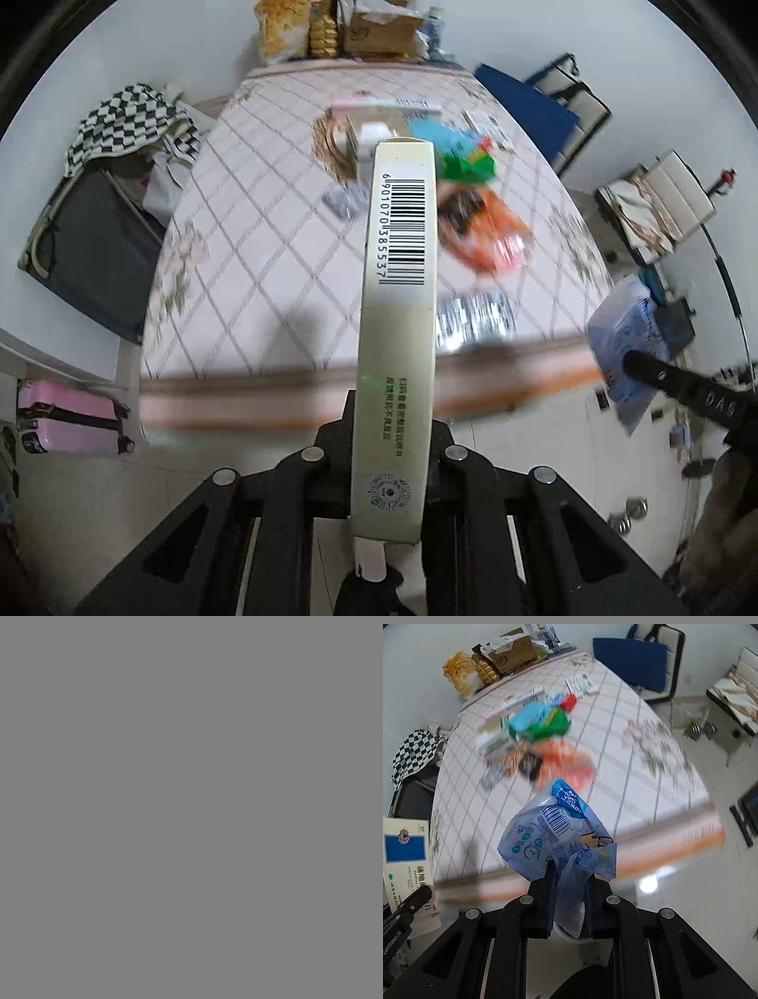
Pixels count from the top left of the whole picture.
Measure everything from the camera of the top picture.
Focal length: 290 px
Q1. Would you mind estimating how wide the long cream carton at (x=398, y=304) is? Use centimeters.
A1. around 1.9 cm

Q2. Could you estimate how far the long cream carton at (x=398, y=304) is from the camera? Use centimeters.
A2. around 7.2 cm

